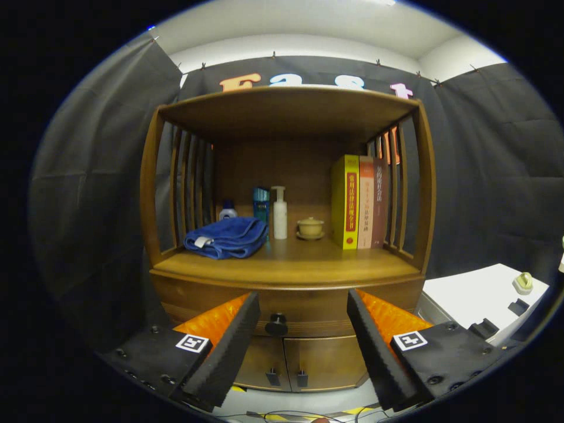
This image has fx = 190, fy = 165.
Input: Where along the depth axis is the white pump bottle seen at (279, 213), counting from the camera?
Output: 60.7 cm
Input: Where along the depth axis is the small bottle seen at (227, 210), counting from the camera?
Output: 59.6 cm
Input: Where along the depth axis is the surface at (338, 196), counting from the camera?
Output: 50.6 cm
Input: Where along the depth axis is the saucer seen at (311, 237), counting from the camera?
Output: 56.1 cm
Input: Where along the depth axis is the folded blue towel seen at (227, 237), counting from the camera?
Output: 40.3 cm
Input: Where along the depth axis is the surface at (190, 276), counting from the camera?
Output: 29.7 cm
